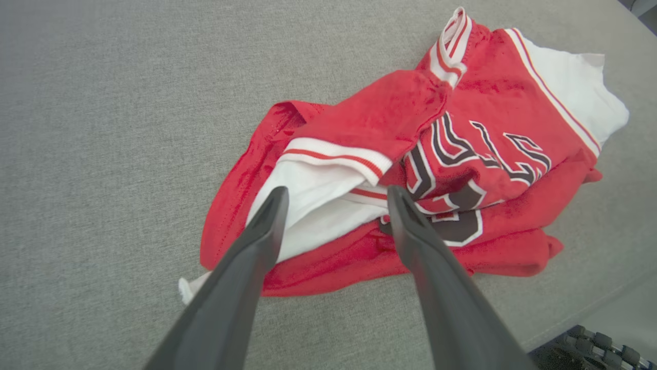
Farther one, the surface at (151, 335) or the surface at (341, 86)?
the surface at (341, 86)

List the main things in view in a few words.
red and white garment, grey surface, two gripper fingers, black segmented object

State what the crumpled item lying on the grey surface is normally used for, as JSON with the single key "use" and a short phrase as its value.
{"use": "wearing as clothing"}

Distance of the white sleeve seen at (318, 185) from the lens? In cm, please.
about 13 cm

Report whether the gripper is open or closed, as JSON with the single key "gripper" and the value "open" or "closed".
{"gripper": "open"}

